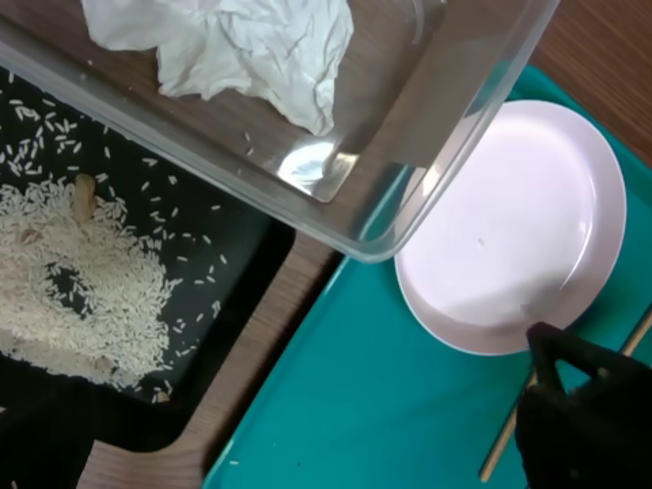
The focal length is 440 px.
The pale pink plate at (511, 232): less than 46 cm from camera?
Options: Yes | No
Yes
The crumpled napkin at (239, 49): less than 60 cm from camera?
Options: No | Yes
Yes
The spot at (283, 269): less than 40 cm from camera?
Options: Yes | No
Yes
The spot at (401, 439): less than 30 cm from camera?
Options: No | Yes
No
